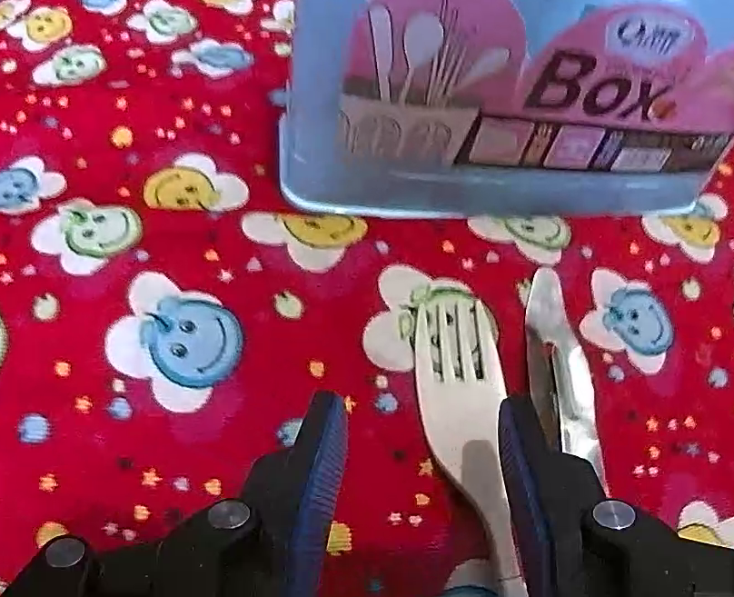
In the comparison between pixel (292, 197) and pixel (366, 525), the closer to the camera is pixel (366, 525).
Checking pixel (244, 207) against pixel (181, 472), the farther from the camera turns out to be pixel (244, 207).
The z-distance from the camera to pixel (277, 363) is 15.3 centimetres.
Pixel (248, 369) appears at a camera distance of 15.1 centimetres.
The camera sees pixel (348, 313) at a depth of 16.1 centimetres.
